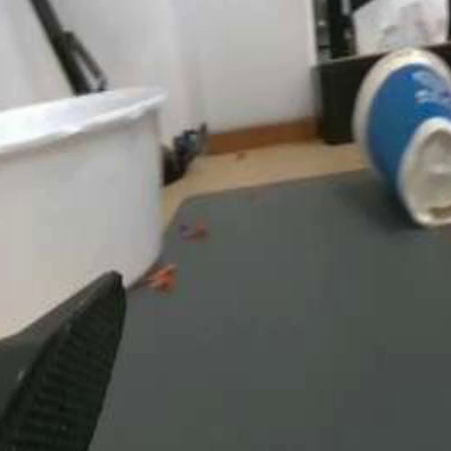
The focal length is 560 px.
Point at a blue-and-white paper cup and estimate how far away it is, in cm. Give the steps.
Position in the image: (413, 138)
Edges: (386, 56), (444, 225)
Size in the image = √((444 - 386)² + (225 - 56)²) = 179 px
Real size ≈ 12.6 cm
Depth = focal length × real size / size in the image = 560 × 12.6 / 179 = 39.4 cm
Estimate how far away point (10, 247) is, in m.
0.300
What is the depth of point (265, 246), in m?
0.395
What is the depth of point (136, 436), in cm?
22.3
